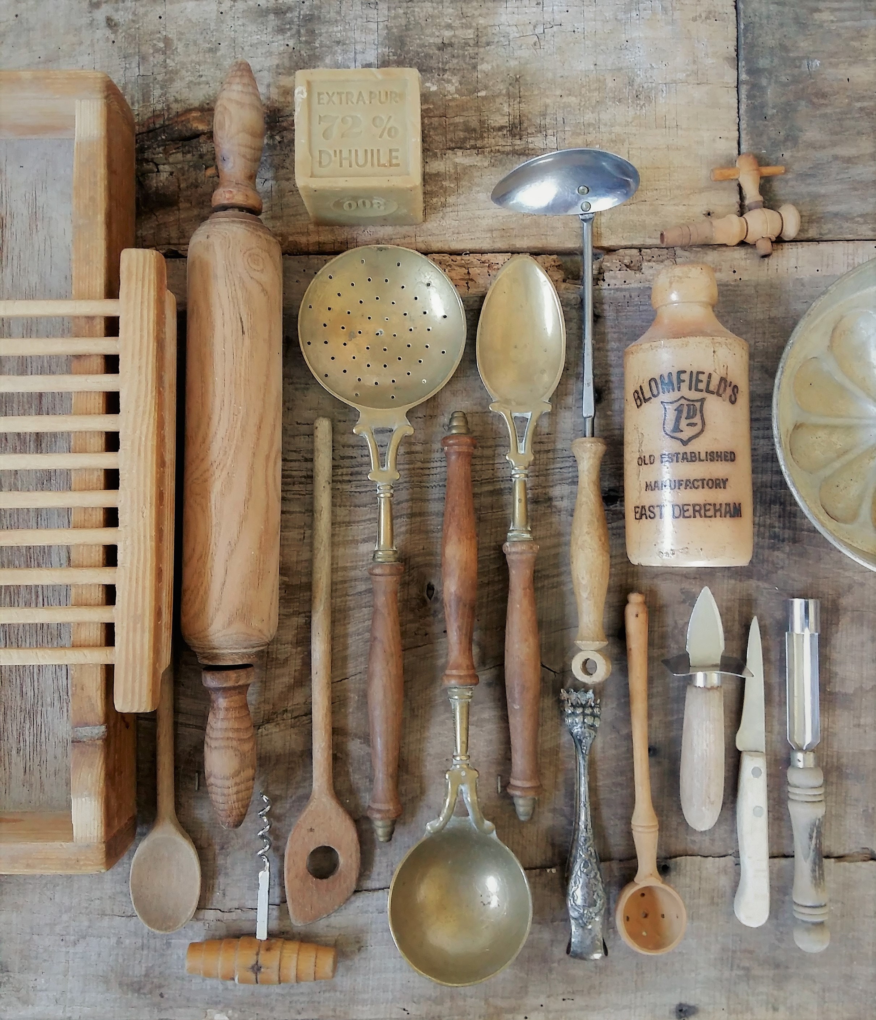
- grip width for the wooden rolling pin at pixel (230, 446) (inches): 2.0
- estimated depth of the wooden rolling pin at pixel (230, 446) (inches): 24.9
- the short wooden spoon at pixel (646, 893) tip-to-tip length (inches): 8.2
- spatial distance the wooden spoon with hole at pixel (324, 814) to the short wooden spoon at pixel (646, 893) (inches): 7.6
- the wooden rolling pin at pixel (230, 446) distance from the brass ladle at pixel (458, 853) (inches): 10.4
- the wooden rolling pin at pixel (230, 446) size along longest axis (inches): 16.6
